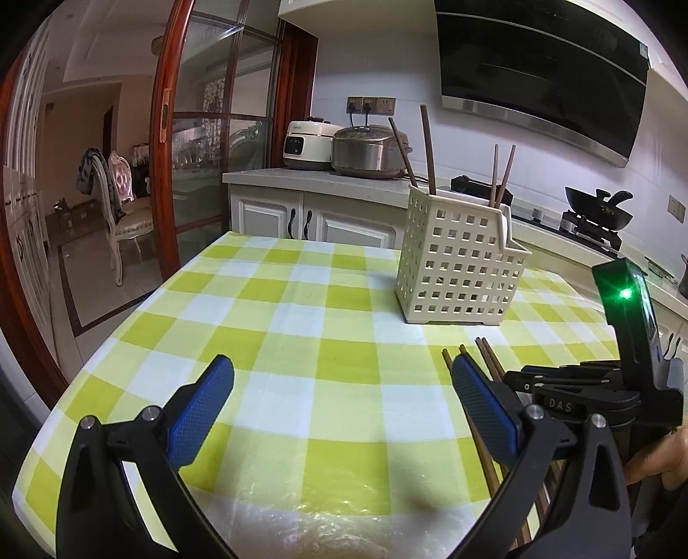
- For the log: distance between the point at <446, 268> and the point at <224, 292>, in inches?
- 10.8 in
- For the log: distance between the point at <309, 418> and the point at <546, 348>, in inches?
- 12.1 in
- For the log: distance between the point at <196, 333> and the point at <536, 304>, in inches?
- 20.1 in
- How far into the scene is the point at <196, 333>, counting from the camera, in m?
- The point at <196, 333> sits about 0.248 m away.
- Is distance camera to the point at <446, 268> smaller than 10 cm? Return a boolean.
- False
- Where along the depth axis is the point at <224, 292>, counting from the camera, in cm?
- Around 32.6 cm.
